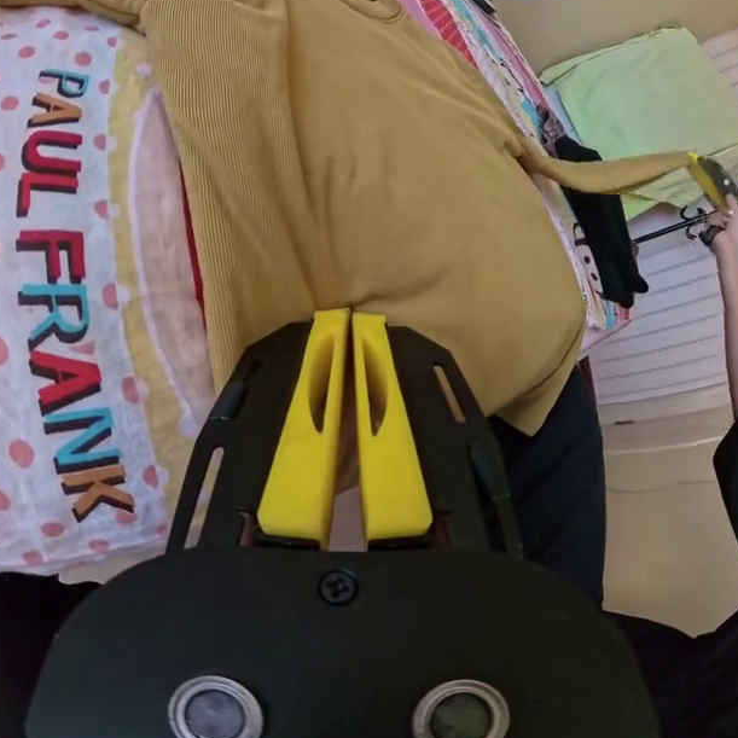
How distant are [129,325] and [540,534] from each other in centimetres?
44.0

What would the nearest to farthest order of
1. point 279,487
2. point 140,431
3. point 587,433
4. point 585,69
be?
point 279,487
point 140,431
point 587,433
point 585,69

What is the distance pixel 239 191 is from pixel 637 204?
2.295 metres

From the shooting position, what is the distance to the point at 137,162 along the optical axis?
0.093 m

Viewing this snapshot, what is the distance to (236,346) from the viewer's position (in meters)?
0.117

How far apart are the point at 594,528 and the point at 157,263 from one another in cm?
48.4

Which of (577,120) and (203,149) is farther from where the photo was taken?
(577,120)

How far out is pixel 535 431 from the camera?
395 millimetres

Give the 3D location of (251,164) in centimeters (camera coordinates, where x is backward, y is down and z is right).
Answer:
(-11.6, -8.1, -4.7)

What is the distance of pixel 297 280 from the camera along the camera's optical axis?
5.39 inches

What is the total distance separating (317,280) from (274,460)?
98mm

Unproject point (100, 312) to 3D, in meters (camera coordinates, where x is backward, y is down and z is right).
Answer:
(-0.085, -0.015, -0.084)

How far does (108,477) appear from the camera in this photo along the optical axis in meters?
0.091

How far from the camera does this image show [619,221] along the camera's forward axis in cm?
62.8

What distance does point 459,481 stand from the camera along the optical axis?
74mm

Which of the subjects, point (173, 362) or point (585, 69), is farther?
point (585, 69)

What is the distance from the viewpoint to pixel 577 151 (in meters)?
0.574

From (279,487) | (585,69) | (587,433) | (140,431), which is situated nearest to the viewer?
(279,487)

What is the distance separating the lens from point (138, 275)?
0.095m

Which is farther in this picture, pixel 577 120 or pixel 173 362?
pixel 577 120

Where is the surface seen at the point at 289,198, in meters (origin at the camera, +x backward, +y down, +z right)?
(-0.132, -0.072, -0.034)

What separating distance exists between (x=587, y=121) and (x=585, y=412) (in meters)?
1.960

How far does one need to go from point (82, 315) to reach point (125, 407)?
32 millimetres
